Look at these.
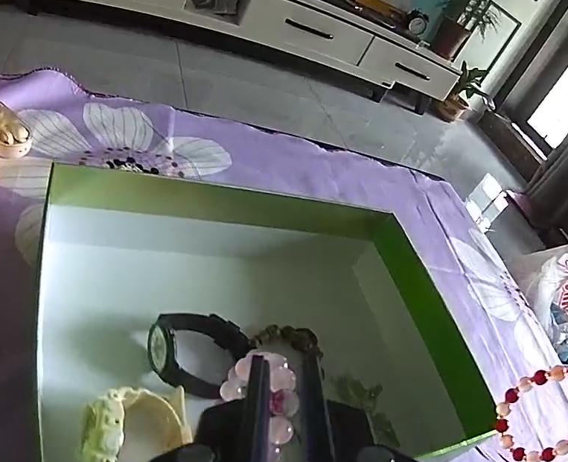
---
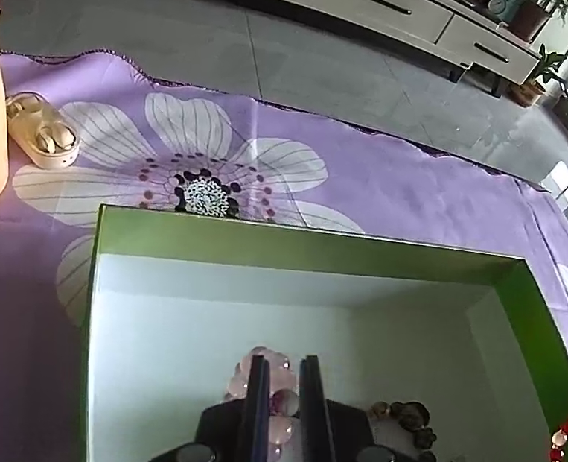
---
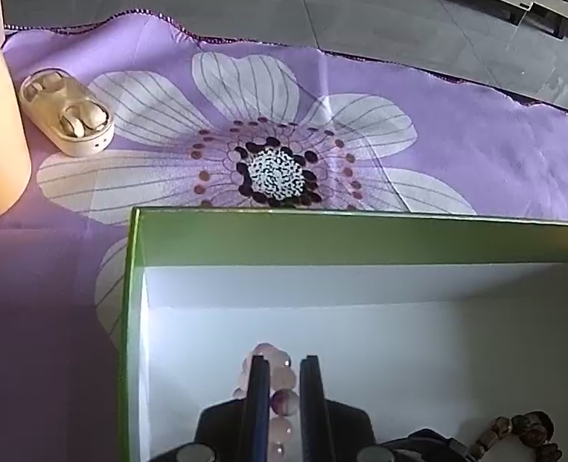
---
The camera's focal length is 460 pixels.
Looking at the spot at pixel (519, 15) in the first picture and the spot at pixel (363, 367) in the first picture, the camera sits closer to the spot at pixel (363, 367) in the first picture.
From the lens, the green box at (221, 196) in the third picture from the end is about 12.5 inches away.
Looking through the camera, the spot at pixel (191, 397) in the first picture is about 10.4 inches away.
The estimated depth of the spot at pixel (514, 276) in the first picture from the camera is 46.8 inches.
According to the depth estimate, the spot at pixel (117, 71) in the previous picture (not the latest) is 14.3 inches from the camera.
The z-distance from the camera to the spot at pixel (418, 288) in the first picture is 13.8 inches.
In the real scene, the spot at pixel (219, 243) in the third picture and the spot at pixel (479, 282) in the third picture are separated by 5.3 inches, point to point.
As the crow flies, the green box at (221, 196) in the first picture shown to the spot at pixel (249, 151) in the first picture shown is 7.8 inches.
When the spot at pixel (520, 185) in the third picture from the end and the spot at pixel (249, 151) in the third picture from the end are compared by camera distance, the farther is the spot at pixel (520, 185) in the third picture from the end.
